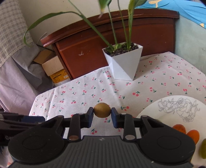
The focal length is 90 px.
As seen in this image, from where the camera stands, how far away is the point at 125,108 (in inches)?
7.35

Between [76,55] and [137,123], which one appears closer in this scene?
[137,123]

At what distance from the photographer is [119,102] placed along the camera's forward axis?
7.83 inches

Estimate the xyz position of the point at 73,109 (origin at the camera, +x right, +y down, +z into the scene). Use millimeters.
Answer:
(-69, 56, 224)

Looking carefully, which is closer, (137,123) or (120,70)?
(137,123)

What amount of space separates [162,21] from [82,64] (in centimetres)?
31.9

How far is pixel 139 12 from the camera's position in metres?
0.195

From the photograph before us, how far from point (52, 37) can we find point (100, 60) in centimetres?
16.4

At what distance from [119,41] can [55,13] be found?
0.657ft

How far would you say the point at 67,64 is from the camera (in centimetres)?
28.7

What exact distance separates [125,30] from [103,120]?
19.8cm

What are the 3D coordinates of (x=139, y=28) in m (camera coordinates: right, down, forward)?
(0.118, -0.180, 0.242)

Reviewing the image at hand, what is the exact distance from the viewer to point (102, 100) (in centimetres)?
22.3

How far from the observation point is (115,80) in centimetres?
26.7

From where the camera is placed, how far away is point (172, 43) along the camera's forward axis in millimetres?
282

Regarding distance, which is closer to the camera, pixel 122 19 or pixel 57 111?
pixel 122 19

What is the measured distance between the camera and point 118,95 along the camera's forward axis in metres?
0.216
